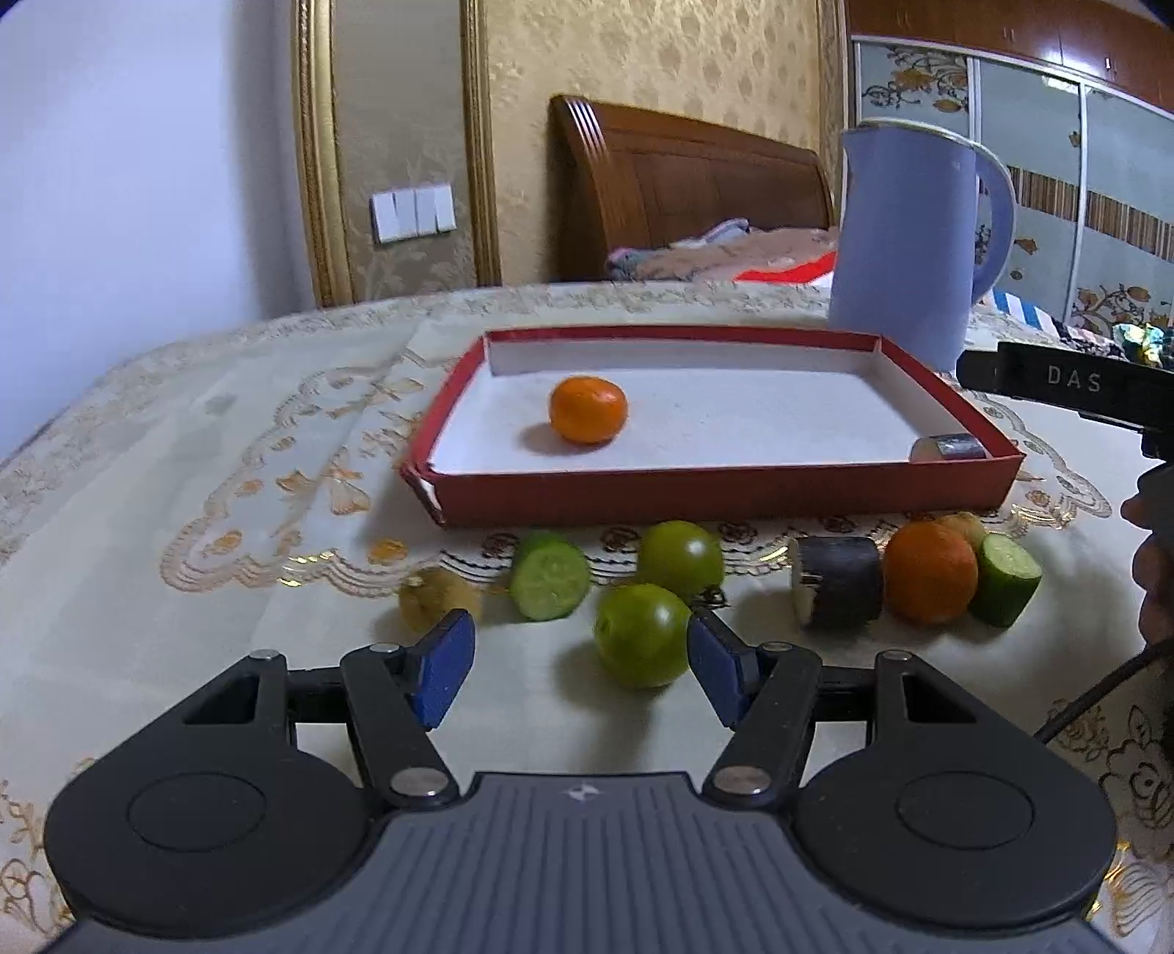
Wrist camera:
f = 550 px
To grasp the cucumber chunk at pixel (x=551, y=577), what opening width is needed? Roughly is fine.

Approx. 3cm

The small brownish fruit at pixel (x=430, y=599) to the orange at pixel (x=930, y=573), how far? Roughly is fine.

Approx. 19cm

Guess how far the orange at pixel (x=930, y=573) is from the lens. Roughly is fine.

Approx. 18cm

